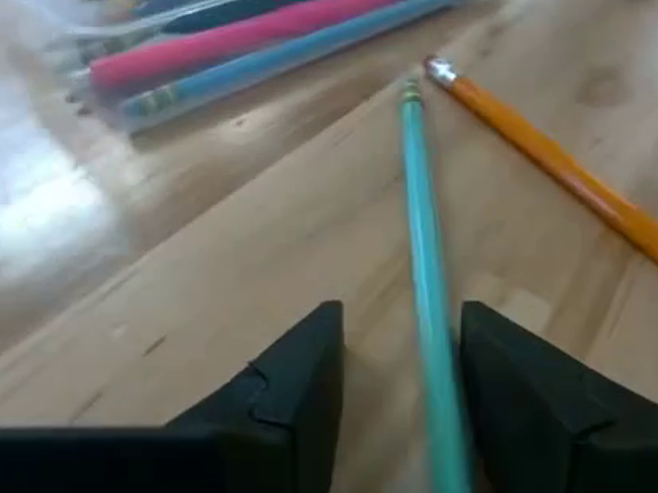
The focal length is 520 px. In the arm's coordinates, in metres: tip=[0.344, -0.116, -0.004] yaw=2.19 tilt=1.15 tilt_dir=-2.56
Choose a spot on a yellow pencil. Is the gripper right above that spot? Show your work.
Yellow pencil: pixel (642, 229)
Spot straight below the gripper: (404, 341)
Offset right in the image ~ 0.064 m
Offset up in the image ~ 0.033 m
Image right, in the arm's axes = (cos(yaw), sin(yaw)) = (cos(2.19), sin(2.19)) = (-0.580, 0.814)
Image up, in the arm's axes = (-sin(yaw), cos(yaw)) = (-0.814, -0.580)
Move = offset right * image right + offset up * image up = 0.064 * (-0.580, 0.814) + 0.033 * (-0.814, -0.580) = (-0.064, 0.033) m
New position = tip + move = (0.344, -0.116) + (-0.064, 0.033) = (0.280, -0.083) m
Length of the move = sqrt((-0.064)**2 + 0.033**2) = 0.072 m
Lined up (within 0.02 m)? 0.072 >= 0.02, so no
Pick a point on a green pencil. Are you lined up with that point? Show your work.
Green pencil: pixel (424, 252)
Spot straight below the gripper: (404, 341)
Offset right in the image ~ 0.006 m
Offset up in the image ~ 0.024 m
Image right, in the arm's axes = (cos(yaw), sin(yaw)) = (cos(2.19), sin(2.19)) = (-0.580, 0.814)
Image up, in the arm's axes = (-sin(yaw), cos(yaw)) = (-0.814, -0.580)
Move = offset right * image right + offset up * image up = 0.006 * (-0.580, 0.814) + 0.024 * (-0.814, -0.580) = (-0.023, -0.009) m
New position = tip + move = (0.344, -0.116) + (-0.023, -0.009) = (0.321, -0.125) m
Length of the move = sqrt((-0.023)**2 + (-0.009)**2) = 0.025 m
Lined up (within 0.02 m)? 0.025 >= 0.02, so no
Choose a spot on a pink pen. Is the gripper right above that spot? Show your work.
Pink pen: pixel (238, 43)
Spot straight below the gripper: (404, 341)
Offset right in the image ~ -0.057 m
Offset up in the image ~ 0.124 m
Image right, in the arm's axes = (cos(yaw), sin(yaw)) = (cos(2.19), sin(2.19)) = (-0.580, 0.814)
Image up, in the arm's axes = (-sin(yaw), cos(yaw)) = (-0.814, -0.580)
Move = offset right * image right + offset up * image up = -0.057 * (-0.580, 0.814) + 0.124 * (-0.814, -0.580) = (-0.068, -0.118) m
New position = tip + move = (0.344, -0.116) + (-0.068, -0.118) = (0.276, -0.234) m
Length of the move = sqrt((-0.068)**2 + (-0.118)**2) = 0.136 m
Lined up (within 0.02 m)? 0.136 >= 0.02, so no
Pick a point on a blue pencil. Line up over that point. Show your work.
Blue pencil: pixel (278, 61)
Spot straight below the gripper: (404, 341)
Offset right in the image ~ -0.041 m
Offset up in the image ~ 0.116 m
Image right, in the arm's axes = (cos(yaw), sin(yaw)) = (cos(2.19), sin(2.19)) = (-0.580, 0.814)
Image up, in the arm's axes = (-sin(yaw), cos(yaw)) = (-0.814, -0.580)
Move = offset right * image right + offset up * image up = -0.041 * (-0.580, 0.814) + 0.116 * (-0.814, -0.580) = (-0.071, -0.101) m
New position = tip + move = (0.344, -0.116) + (-0.071, -0.101) = (0.273, -0.217) m
Length of the move = sqrt((-0.071)**2 + (-0.101)**2) = 0.123 m
Lined up before the move (within 0.02 m)? 0.123 >= 0.02, so no
